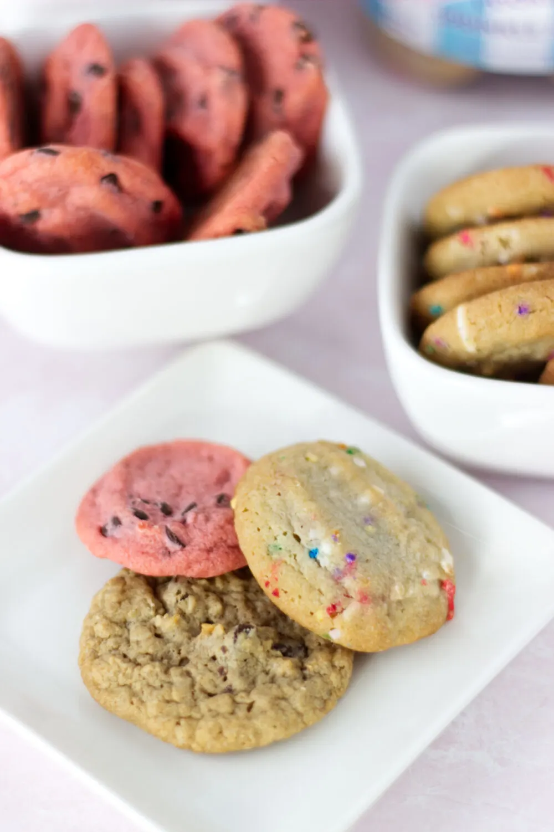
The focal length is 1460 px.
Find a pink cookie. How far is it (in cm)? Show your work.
Pixel: (167, 510)
Endpoints: (77, 528), (232, 495)
Span in the image = √((232 − 77)² + (528 − 495)²) = 158 px
Physical span ≈ 4.4 cm
Distance from the camera = focal length × physical span / span in the image = 1460 × 4.4 / 158 = 40.7 cm
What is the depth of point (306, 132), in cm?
48.4
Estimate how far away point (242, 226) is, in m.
0.432
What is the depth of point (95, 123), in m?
0.448
